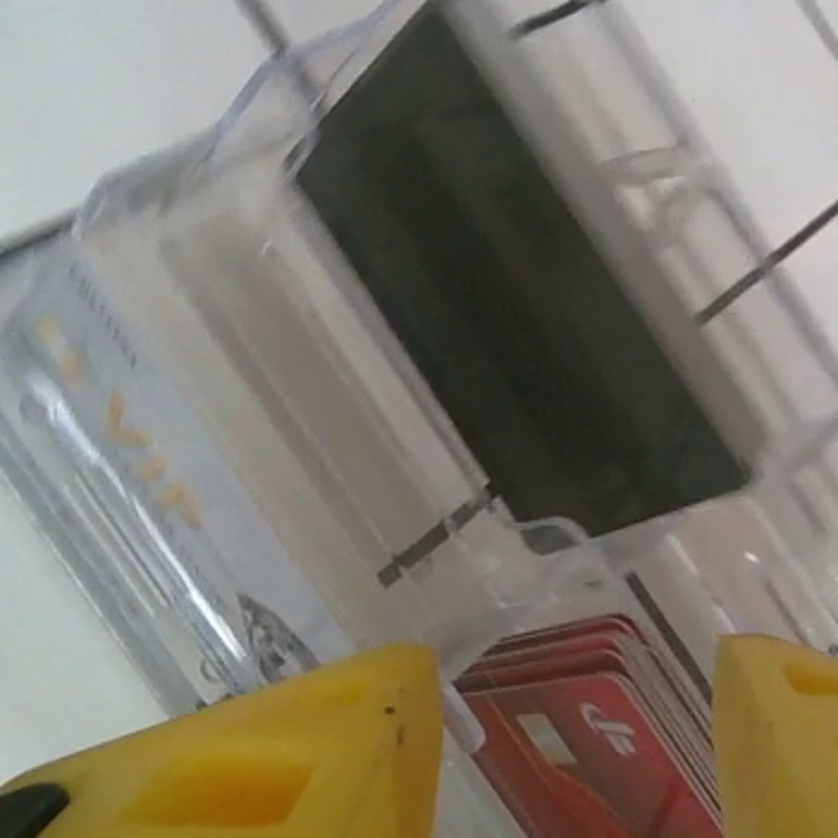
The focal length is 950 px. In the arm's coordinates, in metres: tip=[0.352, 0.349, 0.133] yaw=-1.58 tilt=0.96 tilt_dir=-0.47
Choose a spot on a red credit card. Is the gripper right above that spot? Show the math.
Red credit card: at (595, 791)
Spot straight below the gripper: (261, 700)
Offset right in the picture ≈ 0.044 m
Offset up in the picture ≈ -0.016 m
Picture right, in the arm's axes = (cos(yaw), sin(yaw)) = (cos(-1.58), sin(-1.58)) = (-0.009, -1.000)
Picture up, in the arm's axes = (-sin(yaw), cos(yaw)) = (1.000, -0.009)
Move = offset right × picture right + offset up × picture up = 0.044 × (-0.009, -1.000) + (-0.016) × (1.000, -0.009) = (-0.016, -0.044) m
New position = tip + move = (0.352, 0.349) + (-0.016, -0.044) = (0.336, 0.305) m
Length of the move = √((-0.016)² + (-0.044)²) = 0.047 m
Lined up (within 0.02 m)? 0.047 ≥ 0.02, so no
